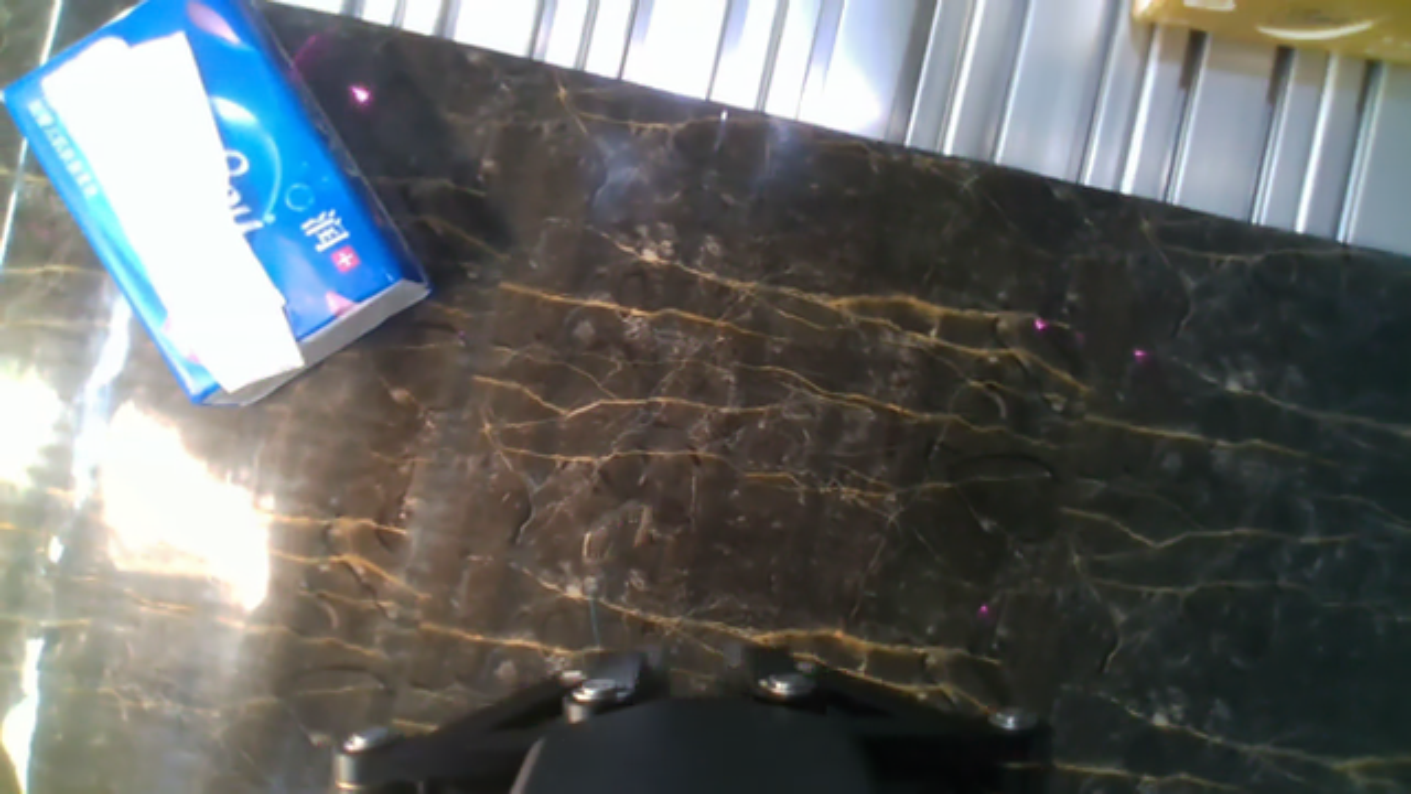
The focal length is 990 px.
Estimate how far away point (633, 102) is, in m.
0.426
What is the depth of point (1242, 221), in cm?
43.4
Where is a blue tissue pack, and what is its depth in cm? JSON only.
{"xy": [311, 219], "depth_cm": 37.3}
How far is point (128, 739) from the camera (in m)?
0.411
